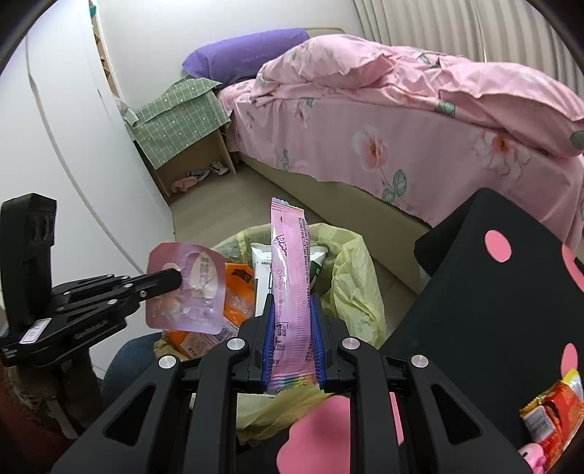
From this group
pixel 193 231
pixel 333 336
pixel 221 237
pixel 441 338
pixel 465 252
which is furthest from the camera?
pixel 193 231

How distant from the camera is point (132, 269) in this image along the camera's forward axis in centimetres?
52.1

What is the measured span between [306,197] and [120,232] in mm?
754

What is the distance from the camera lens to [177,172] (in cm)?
162.7

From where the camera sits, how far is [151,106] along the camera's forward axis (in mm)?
1021

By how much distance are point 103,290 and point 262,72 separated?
0.96m

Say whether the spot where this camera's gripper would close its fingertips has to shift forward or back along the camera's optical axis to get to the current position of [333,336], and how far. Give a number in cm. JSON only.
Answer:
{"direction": "back", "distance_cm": 4.4}

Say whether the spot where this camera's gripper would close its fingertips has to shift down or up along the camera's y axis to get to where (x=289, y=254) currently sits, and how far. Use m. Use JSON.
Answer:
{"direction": "up", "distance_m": 0.031}

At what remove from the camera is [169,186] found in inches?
65.23

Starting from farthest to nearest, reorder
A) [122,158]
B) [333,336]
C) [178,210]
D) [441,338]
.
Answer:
[178,210] > [122,158] > [441,338] > [333,336]

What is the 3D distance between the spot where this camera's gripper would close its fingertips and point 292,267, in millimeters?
25

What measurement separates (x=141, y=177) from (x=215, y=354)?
51.94 inches

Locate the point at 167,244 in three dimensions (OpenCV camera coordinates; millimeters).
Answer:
(-103, -1, 168)

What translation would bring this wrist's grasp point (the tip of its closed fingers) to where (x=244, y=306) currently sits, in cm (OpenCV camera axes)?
(-5.5, 3.2, 11.7)

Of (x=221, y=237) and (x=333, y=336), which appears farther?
(x=221, y=237)

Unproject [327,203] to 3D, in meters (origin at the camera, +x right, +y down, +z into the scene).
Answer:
(0.133, -0.160, 0.844)

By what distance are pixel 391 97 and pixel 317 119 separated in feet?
0.96

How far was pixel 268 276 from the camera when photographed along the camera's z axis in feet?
0.76

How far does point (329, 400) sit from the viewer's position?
120 millimetres

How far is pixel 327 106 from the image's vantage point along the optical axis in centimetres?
53.0

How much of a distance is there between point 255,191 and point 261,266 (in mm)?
1195

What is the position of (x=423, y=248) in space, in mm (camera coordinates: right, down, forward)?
(279, 7, 423)

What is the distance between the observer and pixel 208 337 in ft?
0.71

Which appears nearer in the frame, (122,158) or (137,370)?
(137,370)

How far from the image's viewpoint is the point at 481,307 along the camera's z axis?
0.13m

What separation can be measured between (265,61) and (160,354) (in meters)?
1.98

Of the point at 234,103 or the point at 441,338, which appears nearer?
the point at 441,338
